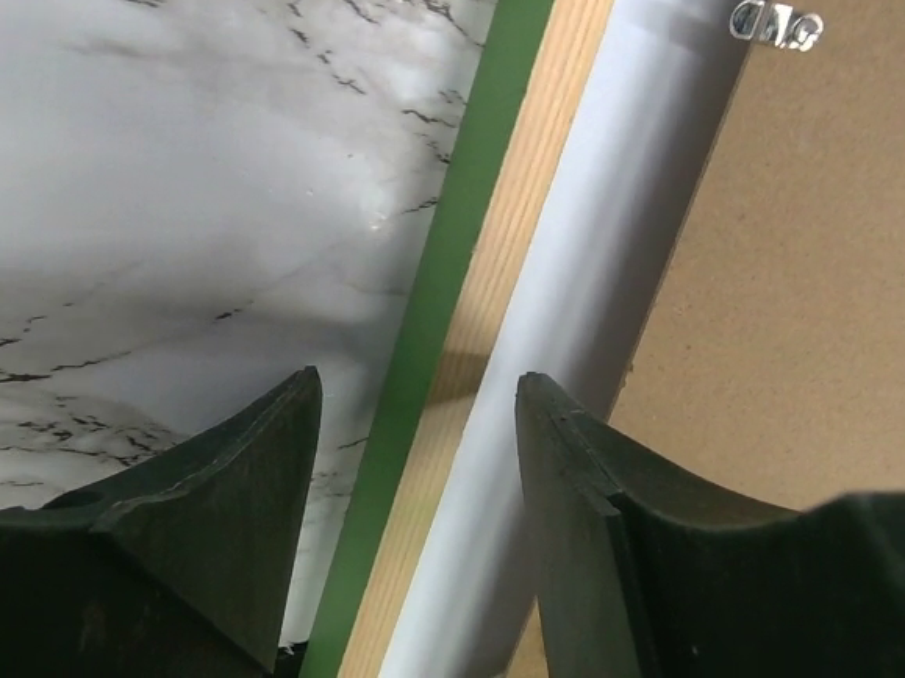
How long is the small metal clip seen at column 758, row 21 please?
About 22 millimeters, I think.
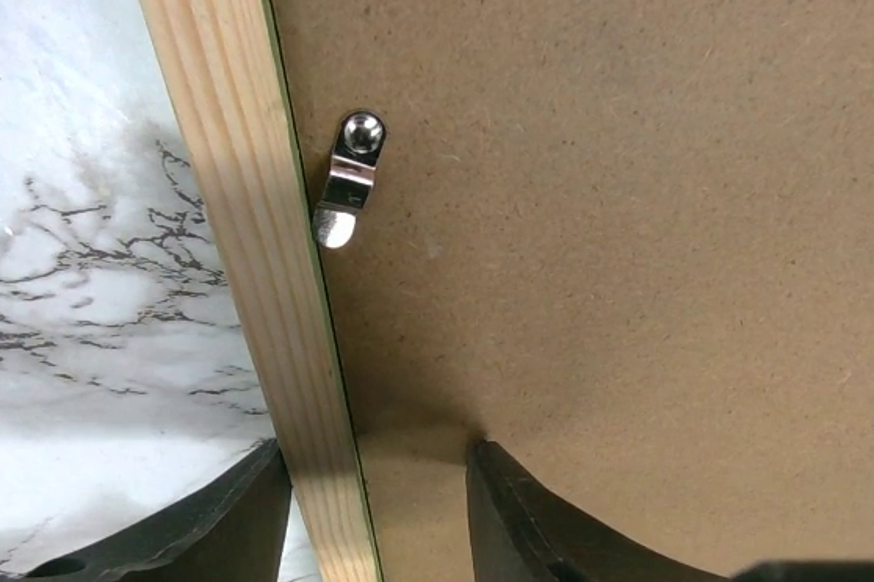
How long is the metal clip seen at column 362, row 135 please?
About 26 millimeters, I think.
